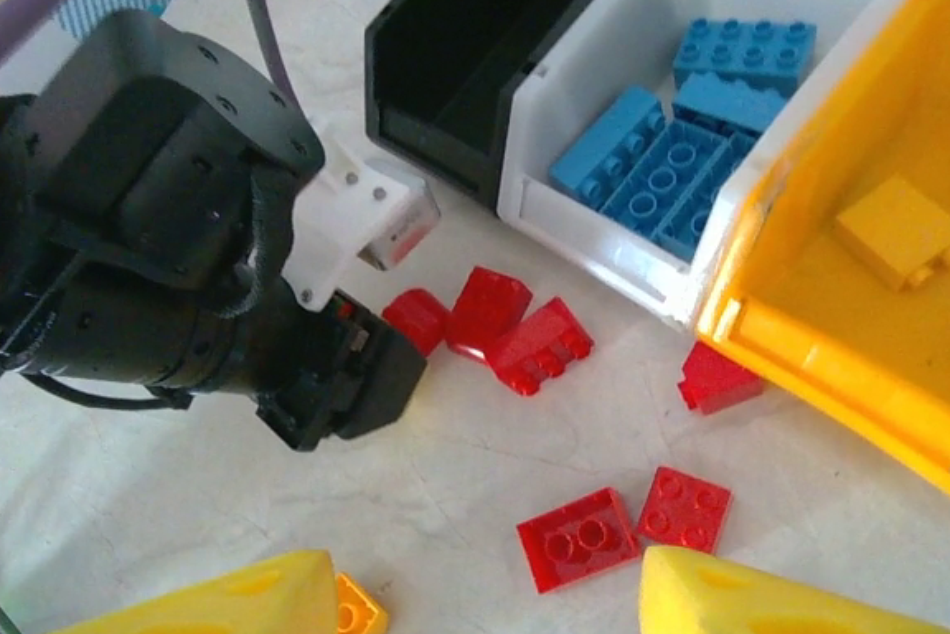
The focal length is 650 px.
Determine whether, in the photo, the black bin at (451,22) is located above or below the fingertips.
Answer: Above.
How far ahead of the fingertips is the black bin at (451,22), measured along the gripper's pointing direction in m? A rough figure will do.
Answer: 0.37 meters.
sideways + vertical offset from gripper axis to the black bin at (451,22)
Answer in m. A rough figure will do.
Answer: 0.02 meters to the left / 0.07 meters up.
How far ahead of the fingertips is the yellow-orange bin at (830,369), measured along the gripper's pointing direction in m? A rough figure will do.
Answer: 0.15 meters.
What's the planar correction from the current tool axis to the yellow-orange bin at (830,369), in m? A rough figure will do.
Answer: 0.13 meters to the right / 0.05 meters down.
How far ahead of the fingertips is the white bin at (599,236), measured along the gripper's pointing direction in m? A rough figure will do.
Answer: 0.22 meters.
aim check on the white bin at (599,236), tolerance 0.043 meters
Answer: No.
